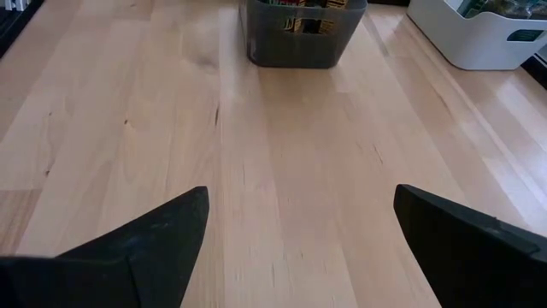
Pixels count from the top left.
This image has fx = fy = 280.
> Does point (22, 181) lie beyond 20 in of the camera? Format: JSON
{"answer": false}
> what depth is point (64, 194) at
(Unit: inches) A rough figure will do. Format: JSON
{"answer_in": 8}
> Distance of point (55, 74) from camera < 6.1 in? Format: JSON
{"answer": false}
> Does point (263, 65) or point (354, 48) sit farther from the camera? Format: JSON
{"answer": "point (354, 48)"}
